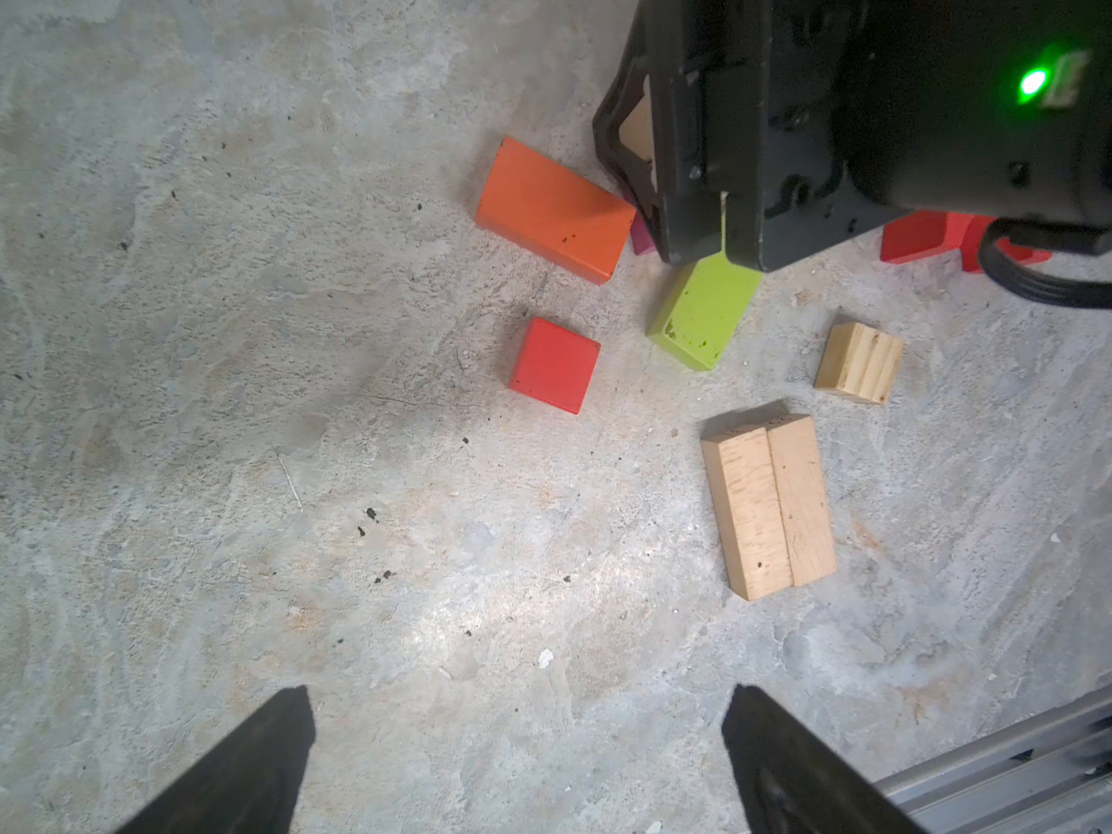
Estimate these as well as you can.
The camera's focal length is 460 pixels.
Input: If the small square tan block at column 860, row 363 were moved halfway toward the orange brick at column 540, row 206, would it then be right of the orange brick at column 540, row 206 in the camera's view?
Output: Yes
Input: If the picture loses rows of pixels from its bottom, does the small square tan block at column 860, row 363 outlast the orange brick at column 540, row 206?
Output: No
